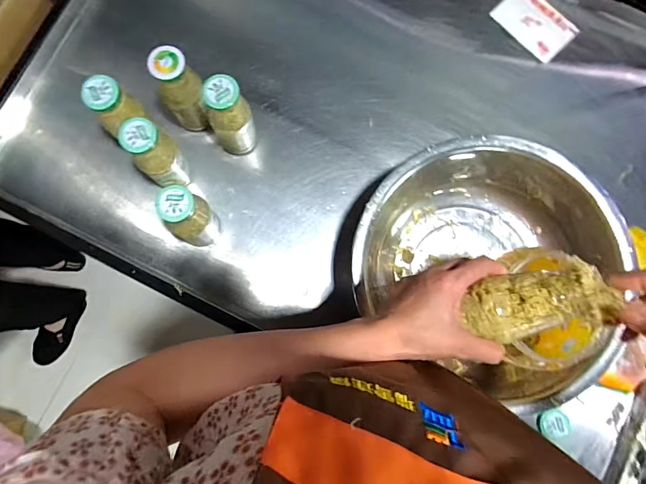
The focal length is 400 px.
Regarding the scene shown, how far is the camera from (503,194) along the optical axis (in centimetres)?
67.9

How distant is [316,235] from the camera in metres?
0.70

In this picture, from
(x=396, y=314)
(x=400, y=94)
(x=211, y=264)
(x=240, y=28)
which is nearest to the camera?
(x=396, y=314)

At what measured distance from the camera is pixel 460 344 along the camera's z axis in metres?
0.35

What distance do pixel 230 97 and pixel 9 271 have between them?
1.31 m

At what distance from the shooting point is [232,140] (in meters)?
0.63

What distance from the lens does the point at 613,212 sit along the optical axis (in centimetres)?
60.5

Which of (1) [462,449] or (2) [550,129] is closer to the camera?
(1) [462,449]

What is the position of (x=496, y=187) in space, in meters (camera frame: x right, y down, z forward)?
(0.287, -0.091, 0.677)

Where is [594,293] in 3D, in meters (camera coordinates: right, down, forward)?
(0.225, 0.043, 0.342)

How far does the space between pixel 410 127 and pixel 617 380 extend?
1.742 feet

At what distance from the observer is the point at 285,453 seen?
0.17m

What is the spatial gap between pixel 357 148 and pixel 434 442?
22.10 inches

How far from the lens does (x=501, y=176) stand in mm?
654

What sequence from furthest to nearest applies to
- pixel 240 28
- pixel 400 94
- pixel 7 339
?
pixel 7 339
pixel 240 28
pixel 400 94

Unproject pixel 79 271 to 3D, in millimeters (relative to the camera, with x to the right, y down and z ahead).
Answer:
(-898, 108, 1430)

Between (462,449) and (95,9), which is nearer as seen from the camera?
(462,449)

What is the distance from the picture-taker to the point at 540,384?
1.825 ft

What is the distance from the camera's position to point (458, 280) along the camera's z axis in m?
0.36

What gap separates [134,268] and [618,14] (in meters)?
0.97

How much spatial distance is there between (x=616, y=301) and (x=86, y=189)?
75.9 cm

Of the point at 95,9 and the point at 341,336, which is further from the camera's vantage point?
the point at 95,9

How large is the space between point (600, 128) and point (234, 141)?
64.4 centimetres
